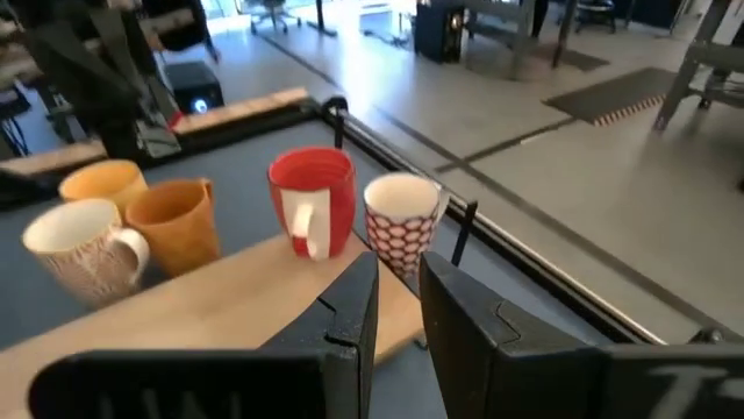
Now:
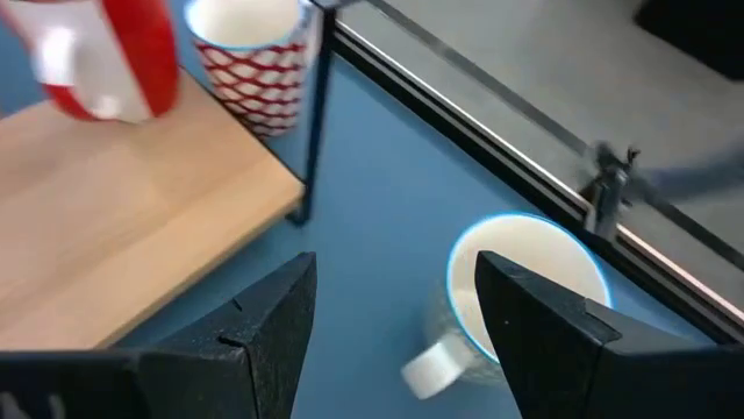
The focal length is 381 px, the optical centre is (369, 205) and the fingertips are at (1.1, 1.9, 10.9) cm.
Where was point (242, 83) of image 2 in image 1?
[393, 239]
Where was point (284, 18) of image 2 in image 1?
[427, 198]
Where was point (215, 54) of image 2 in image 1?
[381, 220]
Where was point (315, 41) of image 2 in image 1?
[442, 213]
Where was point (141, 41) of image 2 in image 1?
[339, 212]
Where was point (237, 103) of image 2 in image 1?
[387, 252]
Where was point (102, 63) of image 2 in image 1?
[317, 222]
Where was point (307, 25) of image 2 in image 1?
[439, 203]
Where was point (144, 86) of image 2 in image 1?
[331, 237]
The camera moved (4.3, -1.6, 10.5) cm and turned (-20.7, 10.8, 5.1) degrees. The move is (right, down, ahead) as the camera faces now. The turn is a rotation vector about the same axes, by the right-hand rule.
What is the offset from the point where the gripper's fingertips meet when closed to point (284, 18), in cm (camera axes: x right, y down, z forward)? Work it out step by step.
In image 1: (427, 198)
Lens distortion: small
Corrected for the turn = (427, 198) rotated by (20.7, -10.8, -5.1) degrees = (348, 51)
Shift in x = 348 − 284 = 64 px
Pixels from centre = 348 − 369 = -21 px
Depth = (focal length × move right − pixels from centre × move ahead) ÷ shift = (381 × 4.3 − (-21) × 10.5) ÷ 64 = (1638.3 − (-220.5)) ÷ 64 = 1858.8 ÷ 64 = 29.0 cm
Right of the camera ≈ -6.6 cm
Down from the camera ≈ -14.5 cm
Offset = (right, down, depth) − fingertips = (-6.6, -14.5, 29.0) − (1.1, 1.9, 10.9) = (-7.7, -16.4, 18.1) cm
Is that point where the fingertips would close? no
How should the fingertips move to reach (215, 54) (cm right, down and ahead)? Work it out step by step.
In image 1: (381, 220)
Lens distortion: small
Corrected for the turn = (381, 220) rotated by (20.7, -10.8, -5.1) degrees = (302, 79)
Shift in x = 302 − 215 = 87 px
Pixels from centre = 302 − 369 = -67 px
Depth = (focal length × move right − pixels from centre × move ahead) ÷ shift = (381 × 4.3 − (-67) × 10.5) ÷ 87 = (1638.3 − (-703.5)) ÷ 87 = 2341.8 ÷ 87 = 26.9 cm
Right of the camera ≈ -11.0 cm
Down from the camera ≈ -10.8 cm
Offset = (right, down, depth) − fingertips = (-11.0, -10.8, 26.9) − (1.1, 1.9, 10.9) = (-12.1, -12.7, 16.0) cm
Is that point where the fingertips would close? no
